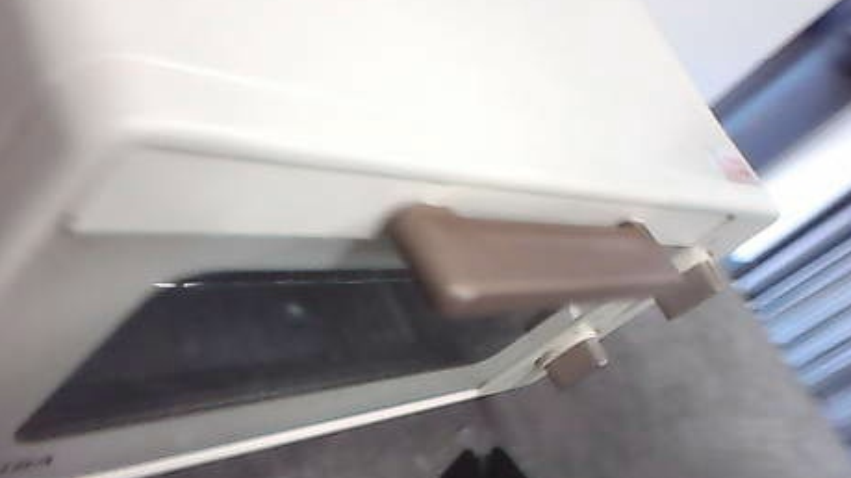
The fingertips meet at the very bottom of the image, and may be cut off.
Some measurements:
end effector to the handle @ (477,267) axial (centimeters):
8
